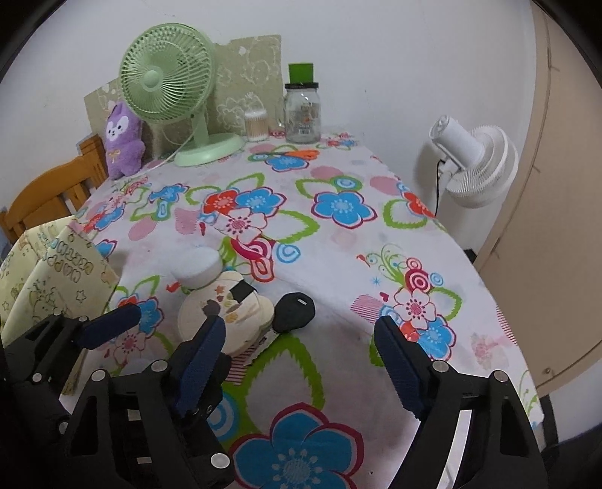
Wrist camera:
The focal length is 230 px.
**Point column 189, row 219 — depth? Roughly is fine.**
28cm.

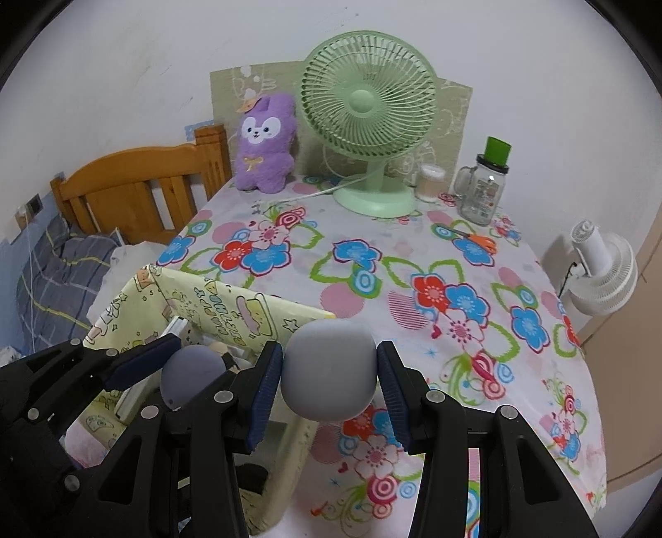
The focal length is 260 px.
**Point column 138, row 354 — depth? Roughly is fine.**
11cm.

